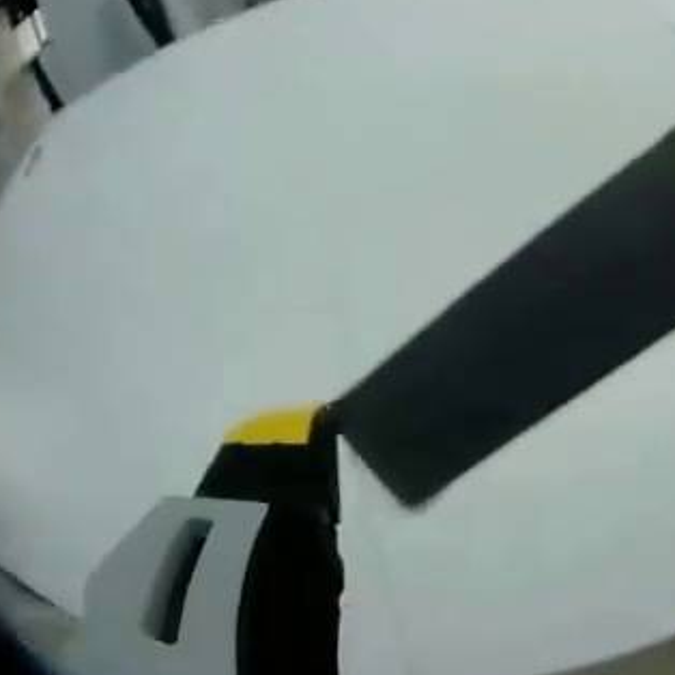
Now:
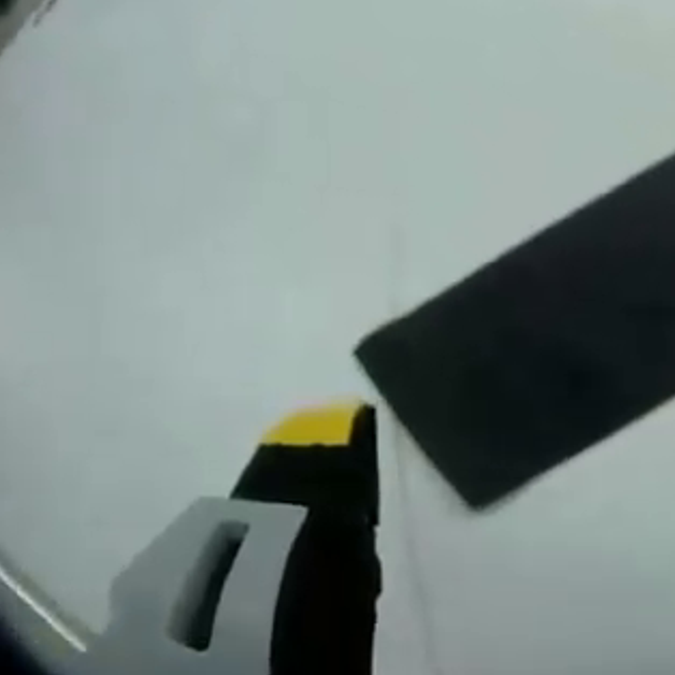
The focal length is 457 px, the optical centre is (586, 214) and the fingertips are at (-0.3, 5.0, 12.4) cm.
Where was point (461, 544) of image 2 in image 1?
[405, 539]
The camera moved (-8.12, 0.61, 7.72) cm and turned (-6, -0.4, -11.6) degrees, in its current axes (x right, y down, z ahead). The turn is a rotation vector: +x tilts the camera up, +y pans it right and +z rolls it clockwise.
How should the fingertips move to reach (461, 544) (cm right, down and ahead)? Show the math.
In image 1: (405, 539)
Lens distortion: too large to triangulate
Estimated depth: about 13.6 cm
Right of the camera: about -4.8 cm
Down from the camera: about 12.6 cm
Offset = (right, down, depth) - fingertips = (-4.8, 12.6, 13.6) - (-0.3, 5.0, 12.4) = (-4.5, 7.6, 1.2) cm
Is that point where the fingertips would close? no
